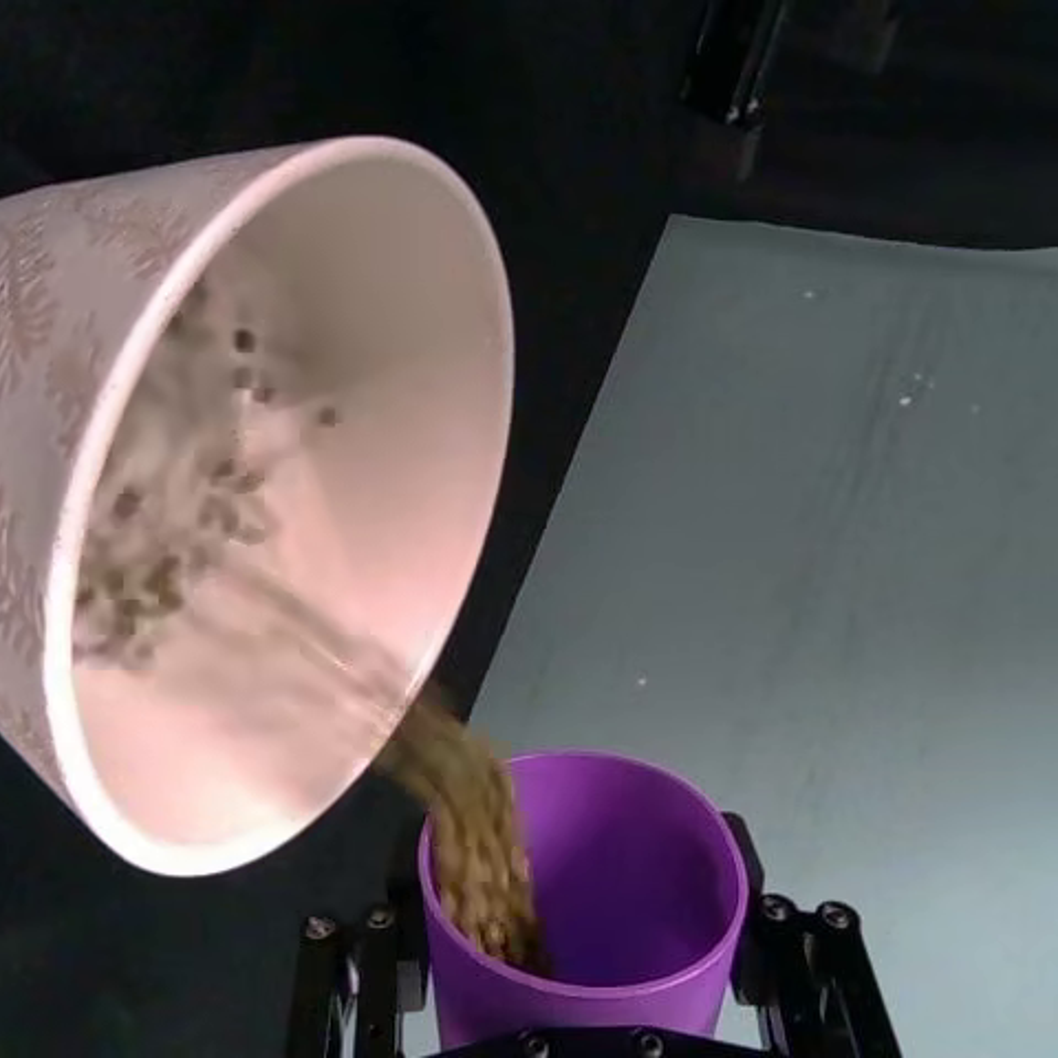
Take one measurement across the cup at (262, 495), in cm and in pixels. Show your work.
Actual size: about 13.1 cm
Edge pixels: (12, 199), (420, 682)
Size in pixels = sqrt((420 - 12)^2 + (682 - 199)^2) = 632 px
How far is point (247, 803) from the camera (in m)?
0.17
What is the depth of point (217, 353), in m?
0.20
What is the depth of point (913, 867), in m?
0.67
